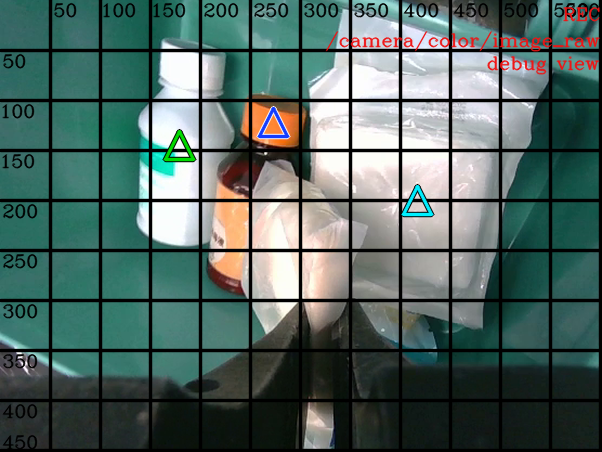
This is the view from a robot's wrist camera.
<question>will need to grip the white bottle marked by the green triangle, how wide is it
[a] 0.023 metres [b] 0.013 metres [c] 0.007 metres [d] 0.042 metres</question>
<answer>d</answer>
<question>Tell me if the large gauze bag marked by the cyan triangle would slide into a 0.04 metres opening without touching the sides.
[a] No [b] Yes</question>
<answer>a</answer>
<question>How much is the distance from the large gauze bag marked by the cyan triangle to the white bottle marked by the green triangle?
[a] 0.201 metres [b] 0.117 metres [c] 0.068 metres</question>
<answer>b</answer>
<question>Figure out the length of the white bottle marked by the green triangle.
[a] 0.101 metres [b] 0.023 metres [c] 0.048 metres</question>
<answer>a</answer>
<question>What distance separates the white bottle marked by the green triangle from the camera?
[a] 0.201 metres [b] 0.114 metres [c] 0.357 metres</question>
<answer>a</answer>
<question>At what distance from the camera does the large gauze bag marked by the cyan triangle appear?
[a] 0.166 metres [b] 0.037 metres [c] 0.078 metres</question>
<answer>a</answer>
